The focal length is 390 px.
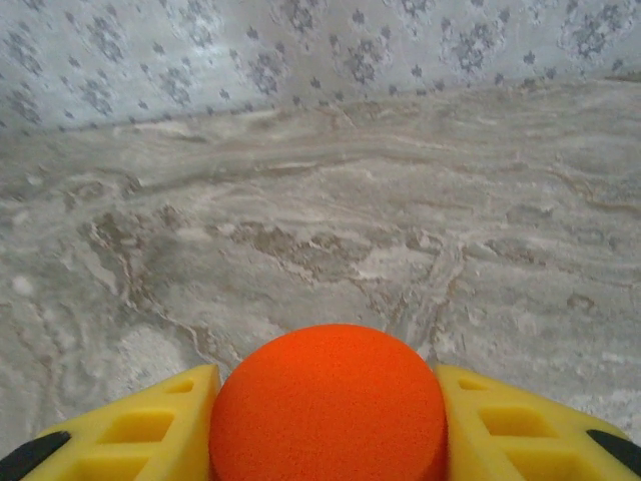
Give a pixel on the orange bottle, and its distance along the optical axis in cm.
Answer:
(330, 401), 8.0 cm

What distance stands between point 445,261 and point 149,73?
0.419m

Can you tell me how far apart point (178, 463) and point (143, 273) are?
0.958 feet

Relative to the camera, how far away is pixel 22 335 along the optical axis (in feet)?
0.996

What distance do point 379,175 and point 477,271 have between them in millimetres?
129

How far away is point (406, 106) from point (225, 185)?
0.684 feet

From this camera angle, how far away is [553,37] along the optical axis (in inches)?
15.55

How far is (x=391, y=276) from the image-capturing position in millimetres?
278

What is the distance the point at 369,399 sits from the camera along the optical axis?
0.080 metres

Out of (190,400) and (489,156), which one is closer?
(190,400)

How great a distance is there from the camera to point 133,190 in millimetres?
408

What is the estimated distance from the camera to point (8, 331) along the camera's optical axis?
1.015 ft

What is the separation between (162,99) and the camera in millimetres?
500

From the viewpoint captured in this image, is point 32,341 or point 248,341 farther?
point 32,341

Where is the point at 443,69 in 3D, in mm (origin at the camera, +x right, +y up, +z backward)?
(135, 190, -432)

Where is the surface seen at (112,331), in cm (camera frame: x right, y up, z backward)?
(-15.6, -6.7, -29.0)

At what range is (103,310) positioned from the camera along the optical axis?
0.305 metres

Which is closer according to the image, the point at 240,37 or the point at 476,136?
the point at 476,136
